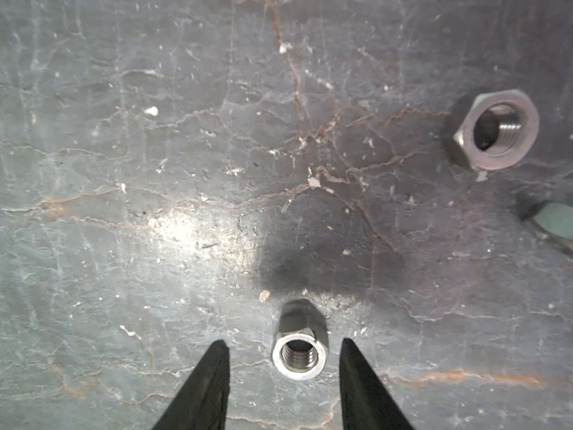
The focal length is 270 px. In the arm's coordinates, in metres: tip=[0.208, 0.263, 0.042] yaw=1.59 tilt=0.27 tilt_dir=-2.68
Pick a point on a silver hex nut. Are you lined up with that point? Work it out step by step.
Silver hex nut: pixel (299, 352)
Where the gripper would land: (288, 310)
Error right in the picture ~ 0.005 m
Error up in the picture ~ -0.017 m
Picture right, in the arm's axes = (cos(yaw), sin(yaw)) = (cos(1.59), sin(1.59)) = (-0.019, 1.000)
Picture up, in the arm's axes = (-sin(yaw), cos(yaw)) = (-1.000, -0.019)
Move = error right * picture right + error up * picture up = 0.005 * (-0.019, 1.000) + (-0.017) * (-1.000, -0.019) = (0.017, 0.005) m
Goal = tip + move = (0.208, 0.263) + (0.017, 0.005) = (0.225, 0.268) m
Distance to move = sqrt(0.017**2 + 0.005**2) = 0.018 m
Lined up (within 0.02 m)? 0.018 < 0.02, so yes
